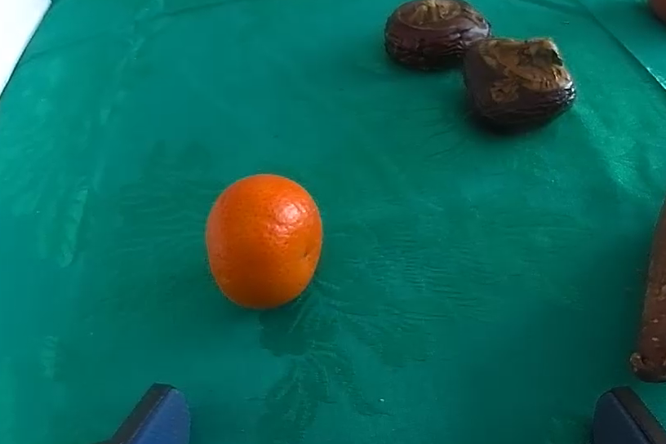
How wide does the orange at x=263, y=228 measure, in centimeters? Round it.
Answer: about 3 centimeters
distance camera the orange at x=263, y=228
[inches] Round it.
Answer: about 4 inches
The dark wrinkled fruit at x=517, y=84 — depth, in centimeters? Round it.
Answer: about 16 centimeters
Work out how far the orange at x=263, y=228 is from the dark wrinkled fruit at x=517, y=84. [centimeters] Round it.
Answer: about 10 centimeters
